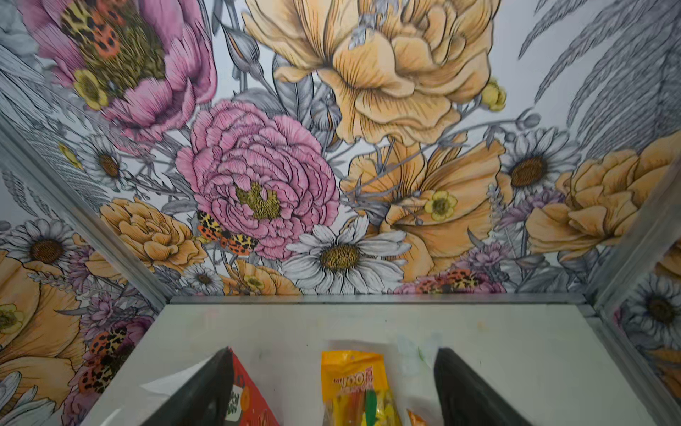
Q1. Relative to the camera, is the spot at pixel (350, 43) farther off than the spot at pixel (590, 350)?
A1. No.

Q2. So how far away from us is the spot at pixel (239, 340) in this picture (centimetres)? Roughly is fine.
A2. 62 centimeters.

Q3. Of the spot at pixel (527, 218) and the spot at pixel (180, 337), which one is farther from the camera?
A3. The spot at pixel (180, 337).

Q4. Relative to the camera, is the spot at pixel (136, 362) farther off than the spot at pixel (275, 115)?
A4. Yes.

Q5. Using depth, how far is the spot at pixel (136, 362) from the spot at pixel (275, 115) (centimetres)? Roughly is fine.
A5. 71 centimeters.

